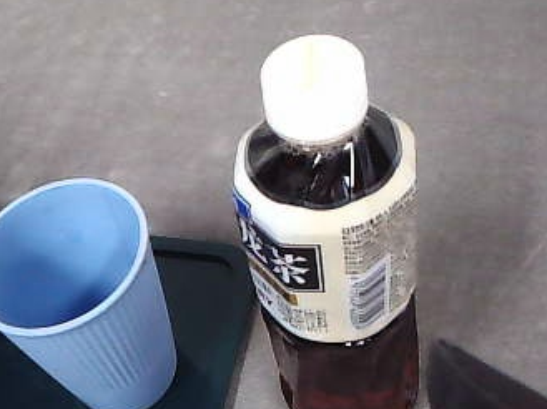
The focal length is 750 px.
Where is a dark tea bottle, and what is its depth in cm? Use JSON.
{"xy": [325, 172], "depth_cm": 23.0}
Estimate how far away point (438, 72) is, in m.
0.495
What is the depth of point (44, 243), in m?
0.369
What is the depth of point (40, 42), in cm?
61.3
